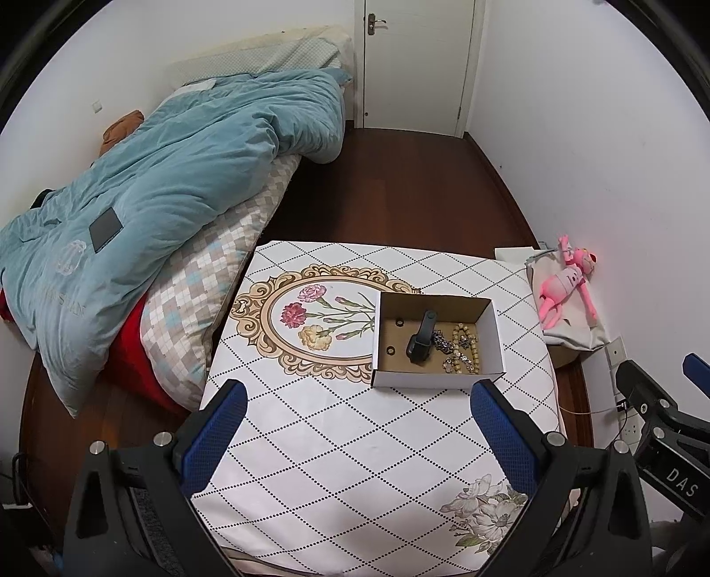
Give the depth of pixel (201, 433) relative to the camera. around 7.0 cm
How far does pixel (457, 355) lie from the point of view of this shot? around 38.6 cm
So how far away from us is pixel (571, 191) in this picture? around 76.6 cm
Tell me which of pixel (344, 437) and pixel (354, 82) is more distant from the lens. pixel (354, 82)
I want to know how far pixel (560, 347) is from the camera. around 65.2 cm
